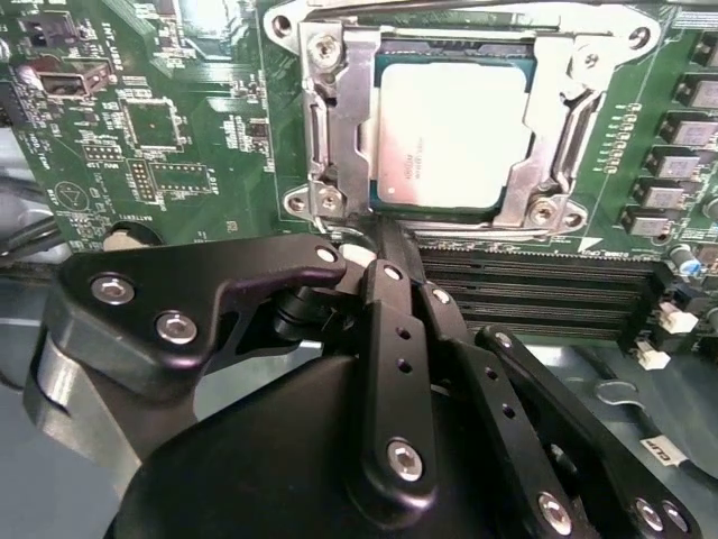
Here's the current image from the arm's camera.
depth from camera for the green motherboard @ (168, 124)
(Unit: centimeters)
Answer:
14 centimeters
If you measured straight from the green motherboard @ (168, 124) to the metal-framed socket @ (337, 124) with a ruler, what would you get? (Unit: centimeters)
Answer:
6 centimeters
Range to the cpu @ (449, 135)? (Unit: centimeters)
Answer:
13 centimeters
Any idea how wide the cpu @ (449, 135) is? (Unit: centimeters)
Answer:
4 centimeters
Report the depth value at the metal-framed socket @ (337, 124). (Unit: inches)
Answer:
5 inches
